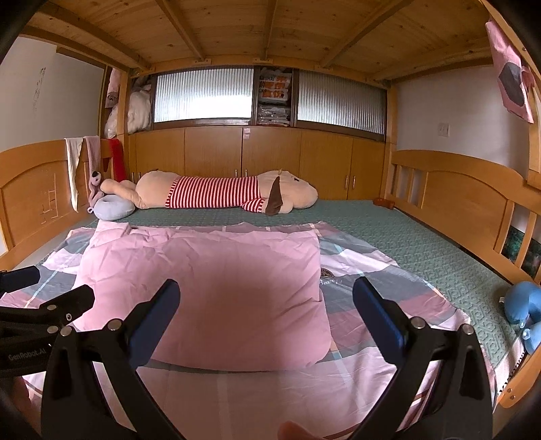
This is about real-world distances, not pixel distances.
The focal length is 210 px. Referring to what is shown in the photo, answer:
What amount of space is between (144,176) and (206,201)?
43.4cm

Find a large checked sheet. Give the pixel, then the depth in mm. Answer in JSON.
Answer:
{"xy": [388, 277], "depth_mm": 547}

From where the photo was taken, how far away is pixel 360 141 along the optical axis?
131.5cm

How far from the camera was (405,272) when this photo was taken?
550 mm

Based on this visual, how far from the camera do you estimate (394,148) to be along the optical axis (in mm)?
1271

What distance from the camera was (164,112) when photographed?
120.0 cm

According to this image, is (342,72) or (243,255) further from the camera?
(342,72)

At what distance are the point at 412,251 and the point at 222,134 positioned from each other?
123.9cm

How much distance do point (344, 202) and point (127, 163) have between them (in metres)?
1.555

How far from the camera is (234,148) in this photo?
127.1cm

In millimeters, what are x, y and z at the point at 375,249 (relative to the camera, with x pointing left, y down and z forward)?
(-412, 106, 720)

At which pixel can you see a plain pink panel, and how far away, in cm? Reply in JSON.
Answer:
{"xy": [219, 281], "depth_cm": 35.3}

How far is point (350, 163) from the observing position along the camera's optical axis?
1362mm

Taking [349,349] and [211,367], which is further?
[349,349]

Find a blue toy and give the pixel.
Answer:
(527, 307)

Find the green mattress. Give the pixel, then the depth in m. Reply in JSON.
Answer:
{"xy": [423, 244], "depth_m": 0.771}

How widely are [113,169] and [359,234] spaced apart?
1.481 meters

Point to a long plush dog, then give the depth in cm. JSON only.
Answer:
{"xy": [217, 193], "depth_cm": 110.8}

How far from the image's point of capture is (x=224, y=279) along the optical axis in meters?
0.358

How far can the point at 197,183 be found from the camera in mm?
1120

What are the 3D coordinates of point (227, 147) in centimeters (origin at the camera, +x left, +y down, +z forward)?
(25.7, -47.1, 126.6)

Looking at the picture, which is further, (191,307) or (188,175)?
(188,175)
